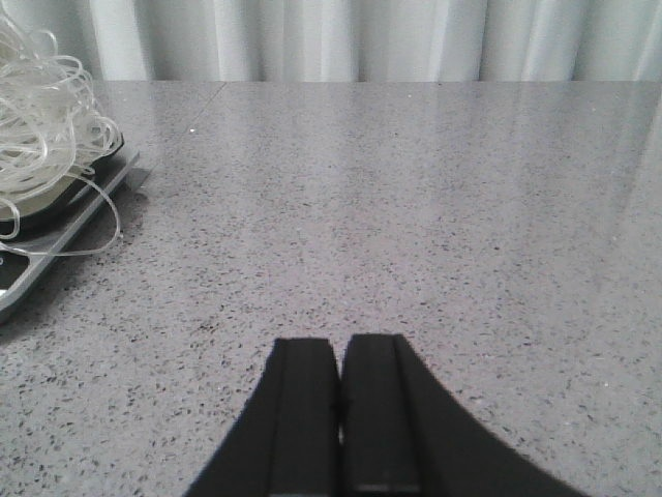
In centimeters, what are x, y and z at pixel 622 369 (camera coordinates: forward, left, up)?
(21.5, -12.3, -5.5)

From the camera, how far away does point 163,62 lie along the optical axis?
2.196 ft

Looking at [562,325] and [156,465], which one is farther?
[562,325]

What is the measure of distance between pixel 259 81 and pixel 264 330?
490 millimetres

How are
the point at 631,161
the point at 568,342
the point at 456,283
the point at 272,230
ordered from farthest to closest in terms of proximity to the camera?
the point at 631,161 → the point at 272,230 → the point at 456,283 → the point at 568,342

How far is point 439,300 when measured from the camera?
0.25m

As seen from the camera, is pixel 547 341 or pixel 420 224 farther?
pixel 420 224

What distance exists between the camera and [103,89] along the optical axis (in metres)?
0.62

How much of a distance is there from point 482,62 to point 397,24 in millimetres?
124

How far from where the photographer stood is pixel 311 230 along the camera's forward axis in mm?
317

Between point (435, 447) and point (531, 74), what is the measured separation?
27.19 inches

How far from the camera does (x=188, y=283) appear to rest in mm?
268

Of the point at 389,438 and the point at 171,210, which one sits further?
the point at 171,210

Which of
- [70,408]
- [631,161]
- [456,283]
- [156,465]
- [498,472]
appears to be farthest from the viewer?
[631,161]

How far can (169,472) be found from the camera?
17.3 centimetres

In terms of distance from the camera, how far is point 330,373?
0.09 m

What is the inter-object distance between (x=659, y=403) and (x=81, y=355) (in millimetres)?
236

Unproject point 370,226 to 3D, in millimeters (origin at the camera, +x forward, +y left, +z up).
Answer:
(321, -27, 7)

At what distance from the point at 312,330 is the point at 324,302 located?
2.1 centimetres

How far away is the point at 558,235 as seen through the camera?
0.31m

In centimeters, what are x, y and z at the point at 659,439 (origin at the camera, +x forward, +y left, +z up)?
(18.4, -11.9, -7.3)

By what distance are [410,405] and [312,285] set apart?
0.18 metres

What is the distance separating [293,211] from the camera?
1.114 ft
